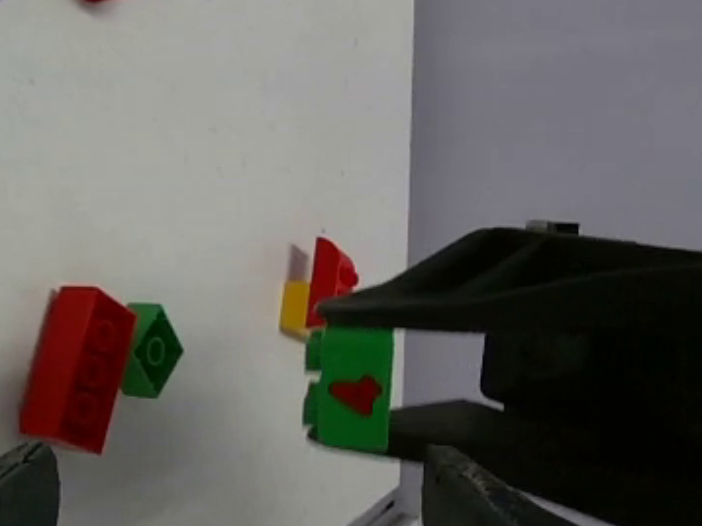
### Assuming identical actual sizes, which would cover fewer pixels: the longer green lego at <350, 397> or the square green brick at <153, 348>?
The square green brick

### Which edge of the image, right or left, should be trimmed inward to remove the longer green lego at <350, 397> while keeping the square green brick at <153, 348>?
Right

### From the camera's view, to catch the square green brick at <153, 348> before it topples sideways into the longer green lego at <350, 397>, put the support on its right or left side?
Right

